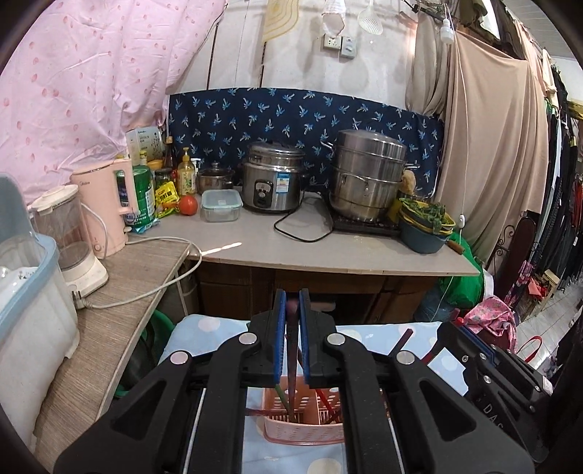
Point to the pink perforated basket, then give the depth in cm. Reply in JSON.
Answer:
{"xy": [302, 427], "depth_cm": 16.9}

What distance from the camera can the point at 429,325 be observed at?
1.528 feet

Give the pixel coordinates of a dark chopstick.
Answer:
(292,368)

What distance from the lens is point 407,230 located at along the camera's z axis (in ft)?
2.468

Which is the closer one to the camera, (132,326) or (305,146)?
(132,326)

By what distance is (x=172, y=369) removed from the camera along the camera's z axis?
5.8 cm

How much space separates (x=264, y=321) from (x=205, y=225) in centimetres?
71.4

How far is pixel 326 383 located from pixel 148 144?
3.660ft

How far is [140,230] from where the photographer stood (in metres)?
0.617

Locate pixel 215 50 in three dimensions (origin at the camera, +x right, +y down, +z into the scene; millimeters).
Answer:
(-405, -982, 827)

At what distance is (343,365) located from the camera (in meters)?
0.065

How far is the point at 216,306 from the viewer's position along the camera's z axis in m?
0.832

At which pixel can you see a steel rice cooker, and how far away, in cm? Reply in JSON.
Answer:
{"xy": [274, 182], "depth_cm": 80.1}

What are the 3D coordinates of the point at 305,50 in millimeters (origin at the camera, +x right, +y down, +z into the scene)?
(69, -958, 860)

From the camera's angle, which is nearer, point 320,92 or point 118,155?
point 118,155

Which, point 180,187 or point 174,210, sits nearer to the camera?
point 174,210

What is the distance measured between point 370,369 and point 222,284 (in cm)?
78.4

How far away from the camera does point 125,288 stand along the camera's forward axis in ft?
1.256

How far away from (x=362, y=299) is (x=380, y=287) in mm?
156

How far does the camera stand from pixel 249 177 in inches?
32.11
